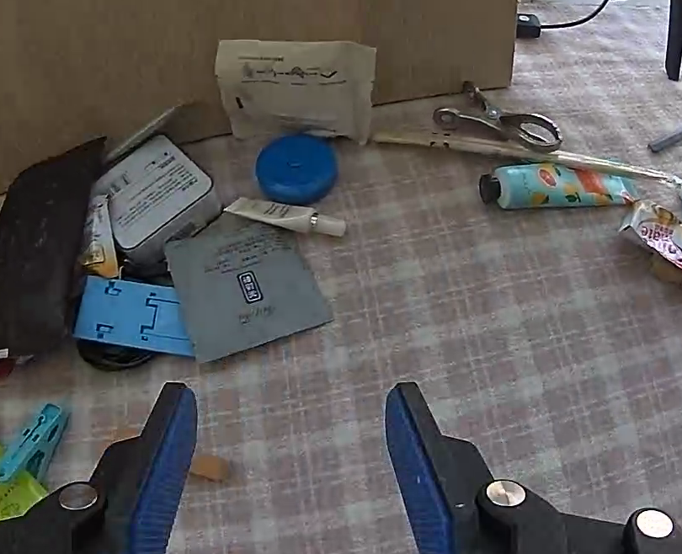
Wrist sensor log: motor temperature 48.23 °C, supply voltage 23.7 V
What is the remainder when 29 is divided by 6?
5
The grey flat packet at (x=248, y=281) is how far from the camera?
It's about 26.6 cm away.
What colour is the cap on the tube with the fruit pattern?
Black
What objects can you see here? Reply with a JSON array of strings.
["scissors", "blue round lid or container", "white packet", "grey flat packet", "small white tube", "teal tube with fruit pattern", "white box with rounded corners", "blue card", "dark brown pouch", "teal clothes peg", "thin stick", "crumpled wrapper", "cardboard", "plaid cloth", "gripper fingers"]
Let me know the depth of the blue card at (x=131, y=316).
24.7 cm.
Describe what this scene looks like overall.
Small household items are scattered on a pale plaid cloth, with a cluster on the left and a few more at the upper right. A cardboard surface stands along the back. Two black and blue gripper fingers reach in from the bottom edge.
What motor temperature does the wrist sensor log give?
48.23 °C
